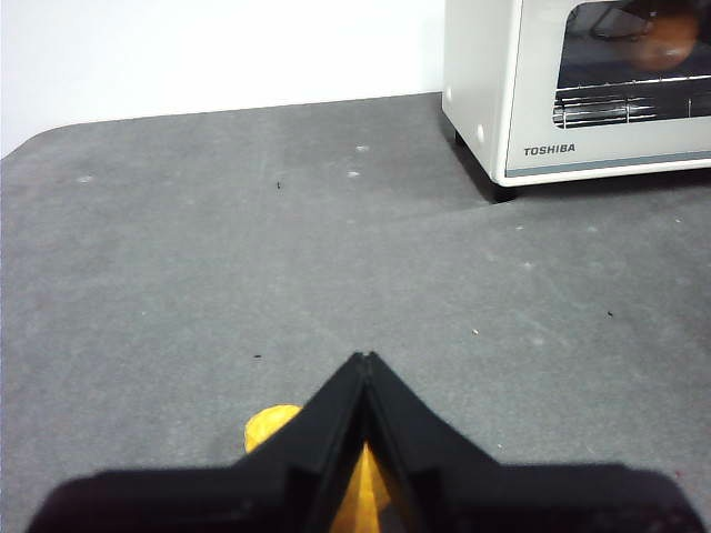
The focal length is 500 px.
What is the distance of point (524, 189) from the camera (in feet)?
1.494

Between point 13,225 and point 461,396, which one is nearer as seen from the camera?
point 461,396

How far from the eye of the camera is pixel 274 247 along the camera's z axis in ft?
1.313

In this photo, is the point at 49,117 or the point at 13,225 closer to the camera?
the point at 13,225

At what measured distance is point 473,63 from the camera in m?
0.435

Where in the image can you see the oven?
(589, 83)

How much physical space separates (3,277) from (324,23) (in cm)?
49.5

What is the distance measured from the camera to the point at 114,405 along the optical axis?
0.899ft

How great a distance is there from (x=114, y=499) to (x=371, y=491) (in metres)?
0.116

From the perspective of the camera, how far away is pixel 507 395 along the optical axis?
0.864 ft

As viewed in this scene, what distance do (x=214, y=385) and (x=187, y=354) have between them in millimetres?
35

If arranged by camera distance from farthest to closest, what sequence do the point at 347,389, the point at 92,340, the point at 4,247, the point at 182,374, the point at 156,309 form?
the point at 4,247 > the point at 156,309 > the point at 92,340 > the point at 182,374 > the point at 347,389

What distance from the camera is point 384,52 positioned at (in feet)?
2.309

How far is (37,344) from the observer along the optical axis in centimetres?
31.9

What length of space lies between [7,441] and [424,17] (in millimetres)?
659

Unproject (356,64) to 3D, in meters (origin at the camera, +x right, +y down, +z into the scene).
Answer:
(-0.011, -0.284, 0.709)

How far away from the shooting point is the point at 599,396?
0.852 ft

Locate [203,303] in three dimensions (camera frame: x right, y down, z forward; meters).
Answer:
(-0.109, 0.025, 0.344)
